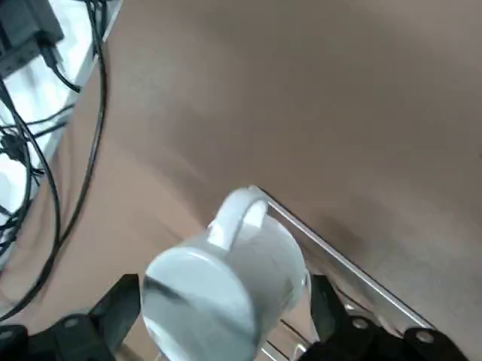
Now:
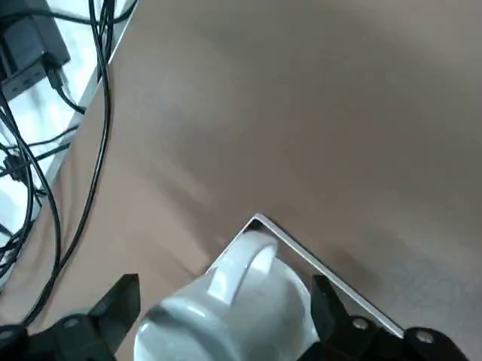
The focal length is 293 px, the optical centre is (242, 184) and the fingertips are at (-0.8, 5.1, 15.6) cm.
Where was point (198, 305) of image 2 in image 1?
[201, 251]
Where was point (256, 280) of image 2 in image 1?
[251, 232]
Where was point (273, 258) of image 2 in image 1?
[265, 214]
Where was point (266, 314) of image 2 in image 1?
[264, 261]
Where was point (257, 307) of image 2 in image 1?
[255, 255]
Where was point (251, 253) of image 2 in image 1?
[245, 205]
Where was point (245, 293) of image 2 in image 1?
[243, 244]
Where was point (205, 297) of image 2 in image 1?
[206, 244]
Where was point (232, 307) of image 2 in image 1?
[231, 252]
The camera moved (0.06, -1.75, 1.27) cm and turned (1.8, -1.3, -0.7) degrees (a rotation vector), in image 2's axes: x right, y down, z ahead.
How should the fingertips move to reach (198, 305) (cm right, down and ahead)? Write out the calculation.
Match in image 1: (201, 251)
Lens distortion: small
Corrected for the turn = (201, 251) rotated by (-1.8, 1.3, 0.7) degrees = (207, 260)
Disparity in y = 260 - 305 = -45 px
Pixels from centre = 260 - 184 = 76 px
Depth = (focal length * move down - pixels from centre * move ahead) / disparity = (293 * (-1.75) - 76 * 1.27) / (-45) = (-512.75 - 96.52) / (-45) = -609.27 / (-45) = 13.5 cm
Right of the camera = (x - centre x) * depth / focal length = (198 - 242) * 13.5 / 293 = -2.0 cm
Down from the camera = (y - centre y) * depth / focal length = (305 - 184) * 13.5 / 293 = 5.6 cm
Offset = (right, down, depth) - fingertips = (-2.0, 5.6, 13.5) - (-0.8, 5.1, 15.6) = (-1.2, 0.5, -2.1) cm
Between the fingers? yes
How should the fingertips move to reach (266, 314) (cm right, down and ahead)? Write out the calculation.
Match in image 1: (264, 261)
Lens distortion: small
Corrected for the turn = (264, 261) rotated by (-1.8, 1.3, 0.7) degrees = (270, 271)
Disparity in y = 271 - 314 = -43 px
Pixels from centre = 271 - 184 = 87 px
Depth = (focal length * move down - pixels from centre * move ahead) / disparity = (293 * (-1.75) - 87 * 1.27) / (-43) = (-512.75 - 110.49) / (-43) = -623.24 / (-43) = 14.5 cm
Right of the camera = (x - centre x) * depth / focal length = (266 - 242) * 14.5 / 293 = 1.2 cm
Down from the camera = (y - centre y) * depth / focal length = (314 - 184) * 14.5 / 293 = 6.4 cm
Offset = (right, down, depth) - fingertips = (1.2, 6.4, 14.5) - (-0.8, 5.1, 15.6) = (2.0, 1.3, -1.1) cm
Between the fingers? maybe
